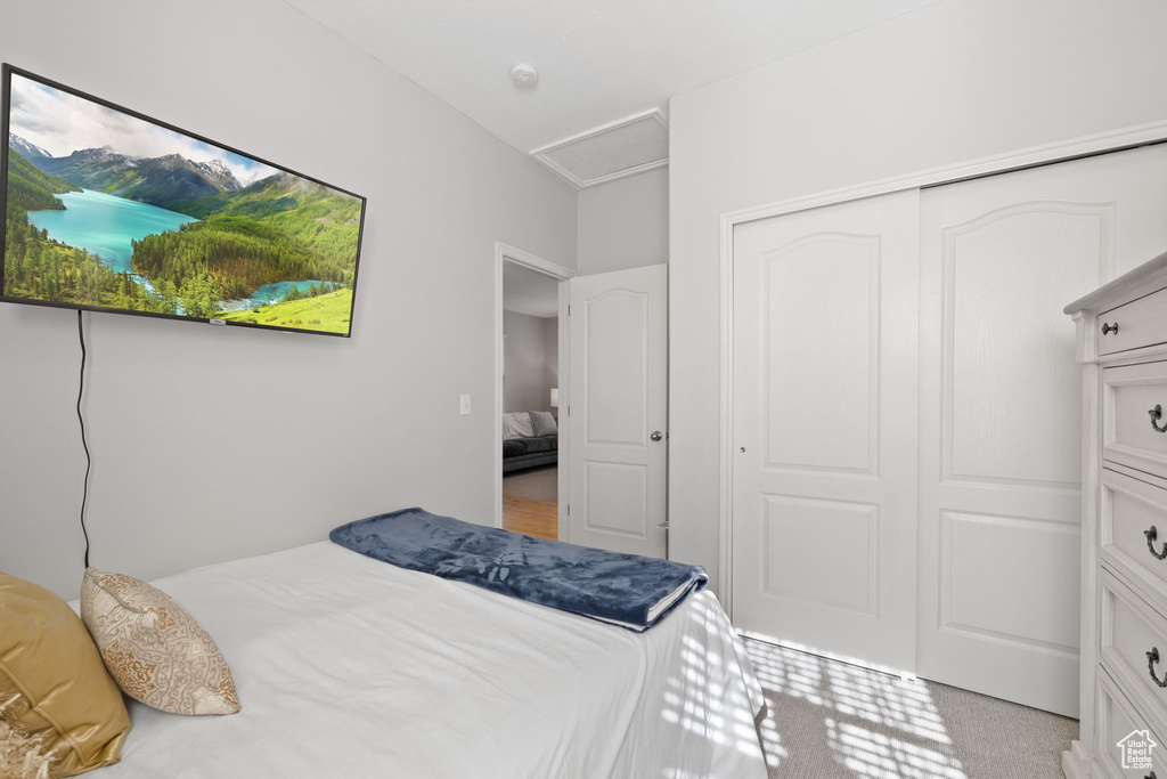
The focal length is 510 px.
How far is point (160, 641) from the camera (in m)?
0.973
